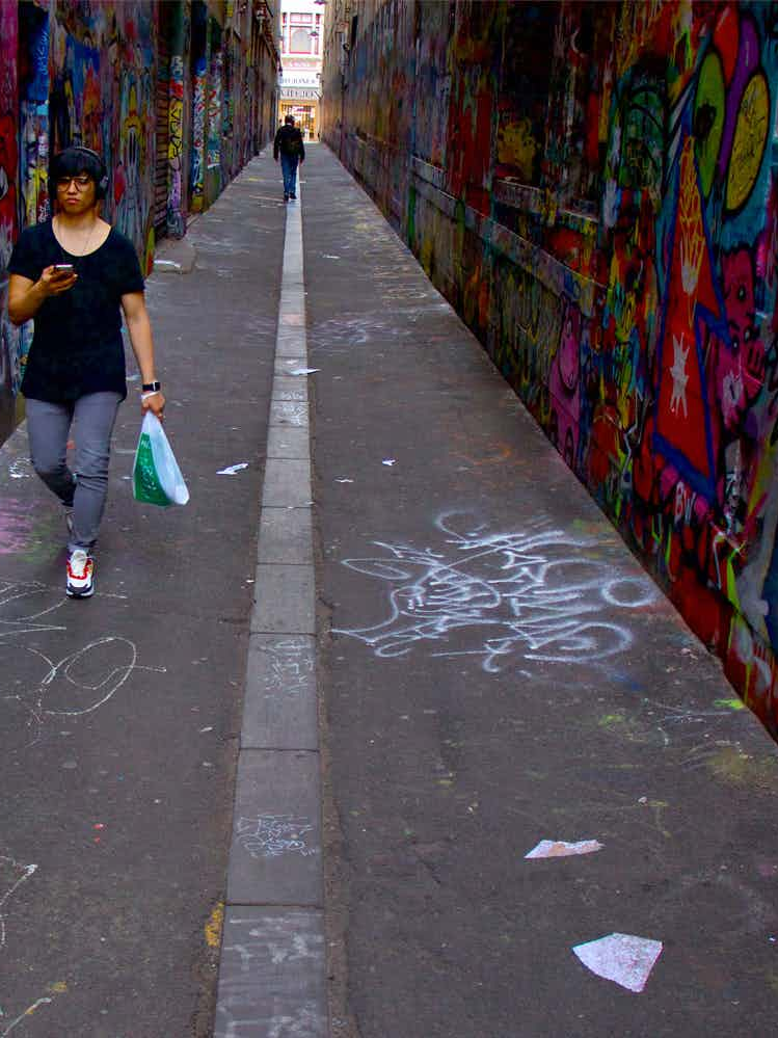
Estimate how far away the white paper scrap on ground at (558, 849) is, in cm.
389.5
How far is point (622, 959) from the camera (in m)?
3.38
